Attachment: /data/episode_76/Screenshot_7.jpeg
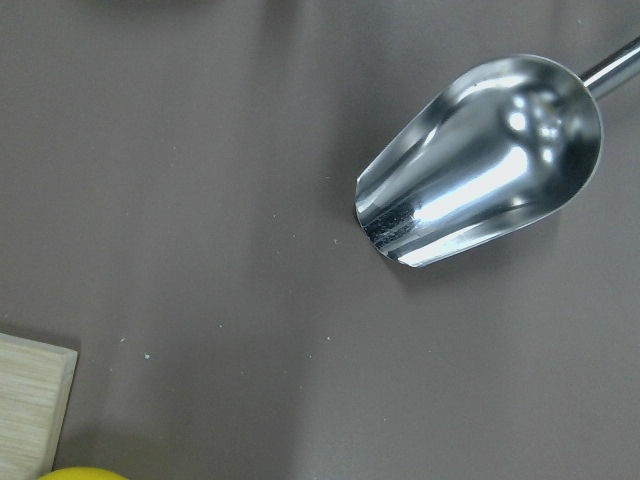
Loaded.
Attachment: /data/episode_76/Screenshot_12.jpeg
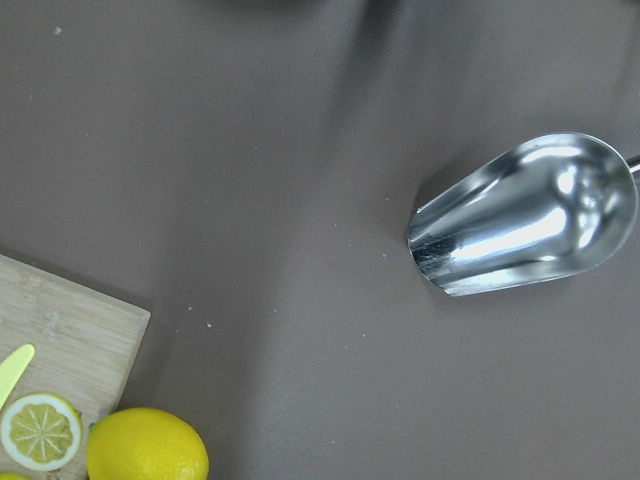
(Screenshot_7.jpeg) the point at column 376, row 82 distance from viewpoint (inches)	12.3
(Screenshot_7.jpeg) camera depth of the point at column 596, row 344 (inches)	11.5
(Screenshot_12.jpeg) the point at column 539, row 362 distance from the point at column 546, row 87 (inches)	8.2
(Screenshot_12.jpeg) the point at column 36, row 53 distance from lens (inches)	13.5
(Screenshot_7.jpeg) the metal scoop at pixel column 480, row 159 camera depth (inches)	11.1
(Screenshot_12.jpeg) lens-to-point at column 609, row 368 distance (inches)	13.9
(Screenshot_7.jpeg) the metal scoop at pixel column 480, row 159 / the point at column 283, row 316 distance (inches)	6.2
